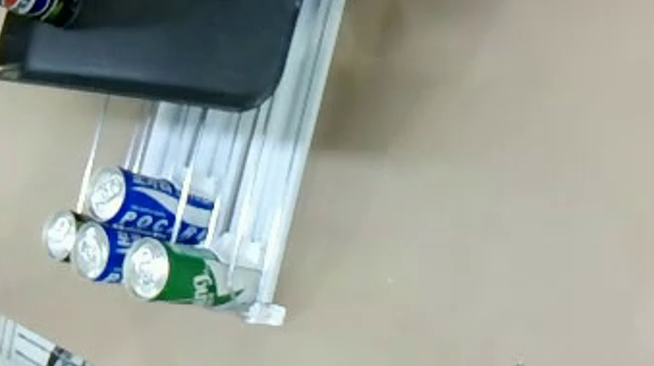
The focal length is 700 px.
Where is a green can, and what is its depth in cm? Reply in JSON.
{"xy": [168, 274], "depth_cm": 54.8}
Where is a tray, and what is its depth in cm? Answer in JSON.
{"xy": [168, 29], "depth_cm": 58.9}
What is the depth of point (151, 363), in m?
0.72
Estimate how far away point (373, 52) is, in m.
0.66
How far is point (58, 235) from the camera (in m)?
0.65
